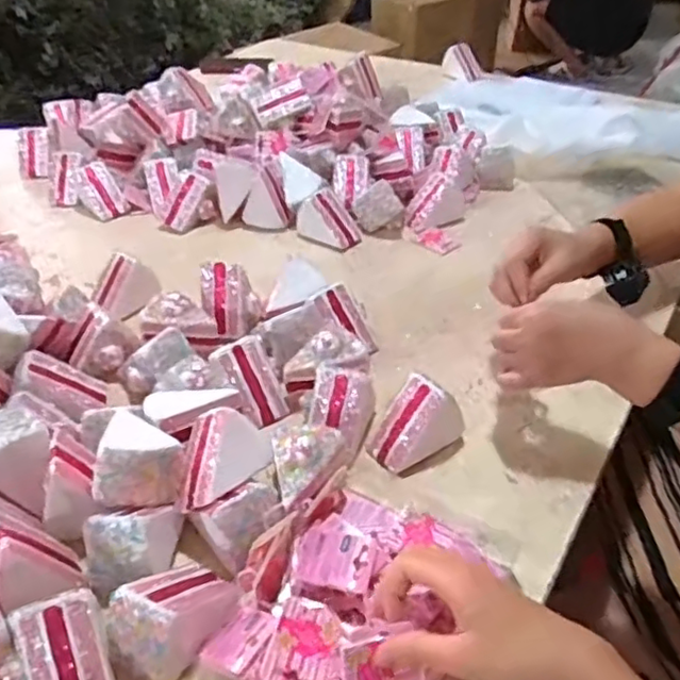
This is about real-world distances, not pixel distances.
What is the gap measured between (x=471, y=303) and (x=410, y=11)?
6.485 ft

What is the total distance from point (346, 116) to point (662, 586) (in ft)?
2.470

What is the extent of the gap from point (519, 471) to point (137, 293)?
48.3cm

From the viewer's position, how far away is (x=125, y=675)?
47.7 centimetres

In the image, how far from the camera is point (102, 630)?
469 mm

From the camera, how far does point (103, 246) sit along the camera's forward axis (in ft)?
3.174

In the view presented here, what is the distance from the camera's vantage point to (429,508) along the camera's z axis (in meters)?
0.568

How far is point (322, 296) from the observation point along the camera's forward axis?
742 millimetres

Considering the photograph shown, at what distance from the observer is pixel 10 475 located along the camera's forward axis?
0.550m

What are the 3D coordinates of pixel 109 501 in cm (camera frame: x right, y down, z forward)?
(-17.7, 12.4, 52.2)

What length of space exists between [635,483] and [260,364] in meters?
0.488

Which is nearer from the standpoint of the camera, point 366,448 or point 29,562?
point 29,562

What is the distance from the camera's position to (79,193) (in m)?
1.062

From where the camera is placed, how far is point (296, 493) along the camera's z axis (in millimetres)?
541

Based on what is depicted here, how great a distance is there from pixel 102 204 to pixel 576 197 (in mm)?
713

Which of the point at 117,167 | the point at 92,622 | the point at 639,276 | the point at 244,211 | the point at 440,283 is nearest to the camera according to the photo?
the point at 92,622

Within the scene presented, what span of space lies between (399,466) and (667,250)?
438mm

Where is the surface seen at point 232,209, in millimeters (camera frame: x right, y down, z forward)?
(-154, -188, 977)

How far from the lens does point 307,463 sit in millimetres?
555

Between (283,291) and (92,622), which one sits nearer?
(92,622)

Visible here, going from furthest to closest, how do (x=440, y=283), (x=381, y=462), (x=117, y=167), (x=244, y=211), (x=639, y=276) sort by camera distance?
(x=117, y=167) > (x=244, y=211) > (x=440, y=283) > (x=639, y=276) > (x=381, y=462)

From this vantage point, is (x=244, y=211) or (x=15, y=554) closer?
(x=15, y=554)

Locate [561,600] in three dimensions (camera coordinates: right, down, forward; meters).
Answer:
(0.251, 0.295, 0.751)
